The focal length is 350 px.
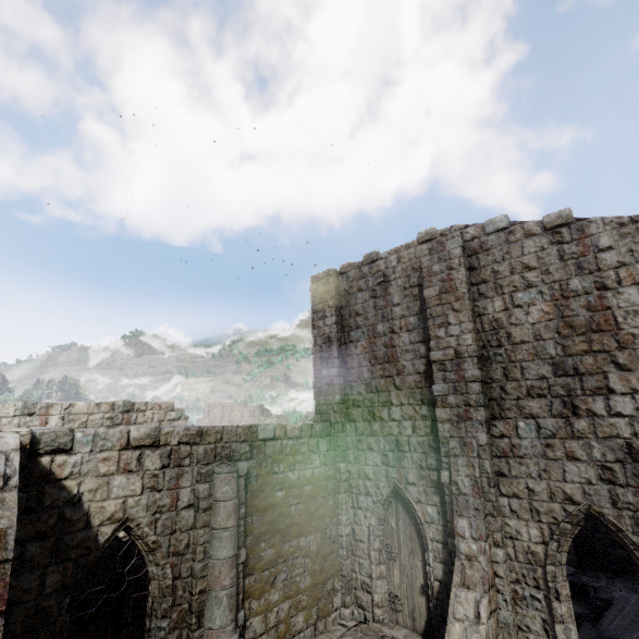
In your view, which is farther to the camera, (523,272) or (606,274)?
(523,272)

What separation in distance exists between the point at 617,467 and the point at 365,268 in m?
9.07

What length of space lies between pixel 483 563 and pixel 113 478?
8.58 metres

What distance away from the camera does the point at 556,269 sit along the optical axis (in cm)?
889

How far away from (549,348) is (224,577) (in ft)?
31.2

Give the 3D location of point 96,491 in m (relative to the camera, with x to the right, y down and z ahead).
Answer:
(-4.47, 3.46, 6.97)

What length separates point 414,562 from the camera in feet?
33.6

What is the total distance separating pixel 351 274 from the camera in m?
13.7

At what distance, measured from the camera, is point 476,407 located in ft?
30.2

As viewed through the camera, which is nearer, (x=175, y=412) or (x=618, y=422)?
(x=618, y=422)

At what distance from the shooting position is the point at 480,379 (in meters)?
9.25

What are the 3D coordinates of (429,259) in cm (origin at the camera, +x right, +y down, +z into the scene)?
(348, -187, 1100)

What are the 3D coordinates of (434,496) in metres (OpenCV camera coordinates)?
(3.34, 5.13, 9.92)

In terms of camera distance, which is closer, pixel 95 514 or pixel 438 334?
pixel 95 514

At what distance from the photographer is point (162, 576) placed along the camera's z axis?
7.53 metres

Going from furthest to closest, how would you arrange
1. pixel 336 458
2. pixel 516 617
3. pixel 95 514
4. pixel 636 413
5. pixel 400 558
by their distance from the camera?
1. pixel 336 458
2. pixel 400 558
3. pixel 516 617
4. pixel 636 413
5. pixel 95 514

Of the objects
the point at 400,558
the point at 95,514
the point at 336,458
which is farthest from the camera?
the point at 336,458

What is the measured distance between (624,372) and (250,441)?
923 cm

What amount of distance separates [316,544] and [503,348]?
8.17 metres

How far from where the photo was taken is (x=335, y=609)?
35.4ft

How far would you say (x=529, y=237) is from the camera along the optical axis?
948 cm

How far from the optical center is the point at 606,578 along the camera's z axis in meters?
13.0

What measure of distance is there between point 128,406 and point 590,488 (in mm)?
12861
